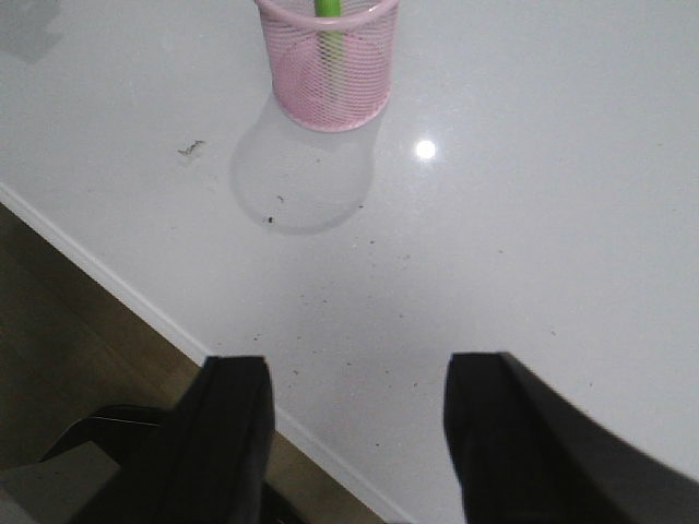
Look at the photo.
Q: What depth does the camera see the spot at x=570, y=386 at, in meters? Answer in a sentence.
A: In camera coordinates, the spot at x=570, y=386 has a depth of 0.302m.
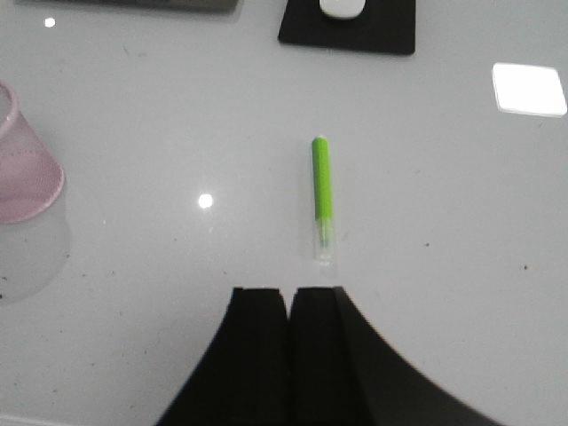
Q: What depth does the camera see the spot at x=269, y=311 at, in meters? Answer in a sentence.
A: In camera coordinates, the spot at x=269, y=311 has a depth of 0.105m.
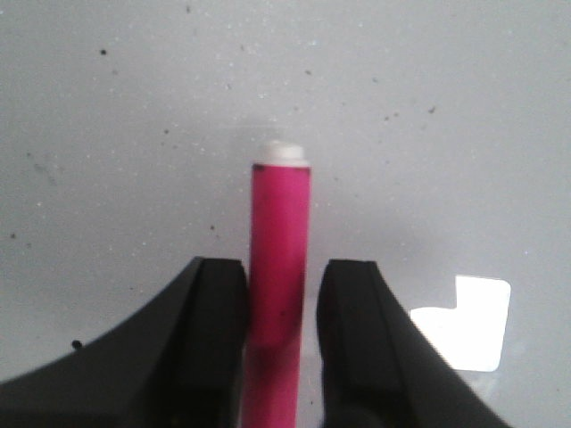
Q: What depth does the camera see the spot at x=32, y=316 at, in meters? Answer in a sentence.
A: In camera coordinates, the spot at x=32, y=316 has a depth of 0.127m.
